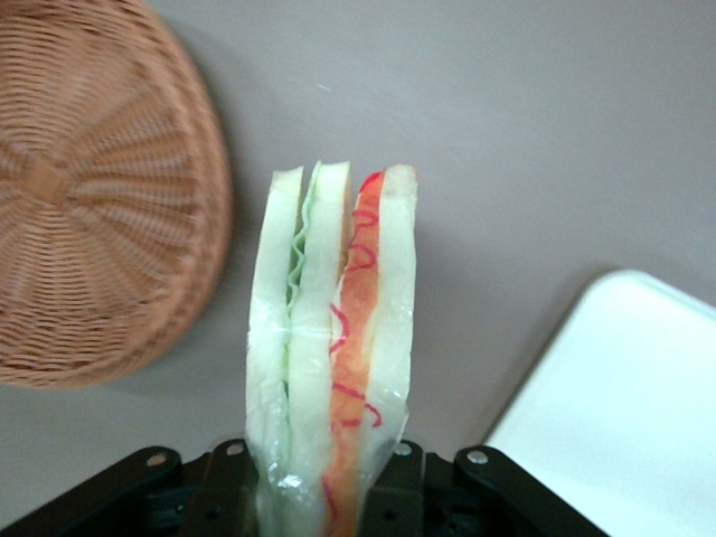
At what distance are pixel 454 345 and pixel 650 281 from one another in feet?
0.51

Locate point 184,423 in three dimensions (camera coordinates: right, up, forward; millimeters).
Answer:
(-156, -132, 381)

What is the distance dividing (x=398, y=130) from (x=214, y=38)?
5.63 inches

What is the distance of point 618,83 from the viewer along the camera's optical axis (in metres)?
0.30

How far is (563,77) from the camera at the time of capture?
0.978 ft

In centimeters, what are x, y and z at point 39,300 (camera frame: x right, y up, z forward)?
(-25.7, -2.1, 34.5)

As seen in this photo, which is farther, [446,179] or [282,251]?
[446,179]

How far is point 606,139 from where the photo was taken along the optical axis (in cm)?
30.7

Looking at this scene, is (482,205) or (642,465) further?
(642,465)

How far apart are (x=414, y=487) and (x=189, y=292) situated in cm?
23.4

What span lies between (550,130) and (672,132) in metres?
0.09

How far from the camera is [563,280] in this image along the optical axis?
0.34 meters

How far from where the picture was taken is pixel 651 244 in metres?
0.32

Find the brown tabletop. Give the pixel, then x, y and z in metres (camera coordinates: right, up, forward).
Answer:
(503, 134), at (0.102, 0.100, 0.309)

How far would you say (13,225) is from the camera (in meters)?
0.33

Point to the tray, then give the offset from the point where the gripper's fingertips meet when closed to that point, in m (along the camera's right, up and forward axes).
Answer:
[625,425], offset (0.233, -0.074, 0.196)

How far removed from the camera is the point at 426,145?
1.029 feet

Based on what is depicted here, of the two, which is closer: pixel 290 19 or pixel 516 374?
pixel 290 19

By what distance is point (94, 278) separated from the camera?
1.106 feet
